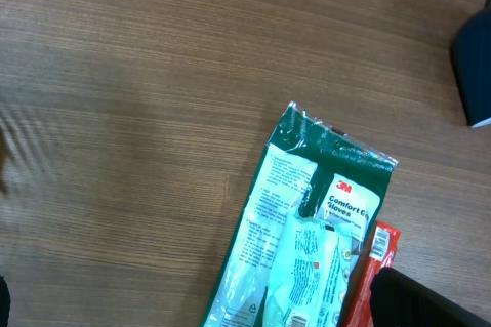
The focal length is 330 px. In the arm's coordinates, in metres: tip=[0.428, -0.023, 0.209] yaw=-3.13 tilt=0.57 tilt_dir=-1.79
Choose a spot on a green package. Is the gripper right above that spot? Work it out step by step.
Green package: at (323, 174)
Going straight down, the gripper lands at: (162, 230)
Gap right in the picture ~ 0.155 m
Gap up in the picture ~ 0.054 m
Picture right, in the arm's axes = (cos(yaw), sin(yaw)) = (cos(-3.13), sin(-3.13)) = (-1.000, -0.012)
Picture up, in the arm's axes = (-sin(yaw), cos(yaw)) = (0.012, -1.000)
Move = gap right * picture right + gap up * picture up = 0.155 * (-1.000, -0.012) + 0.054 * (0.012, -1.000) = (-0.154, -0.056) m
New position = tip + move = (0.428, -0.023) + (-0.154, -0.056) = (0.274, -0.079) m
Length of the move = sqrt((-0.154)**2 + (-0.056)**2) = 0.164 m
Lined up (within 0.02 m)? 0.164 >= 0.02, so no
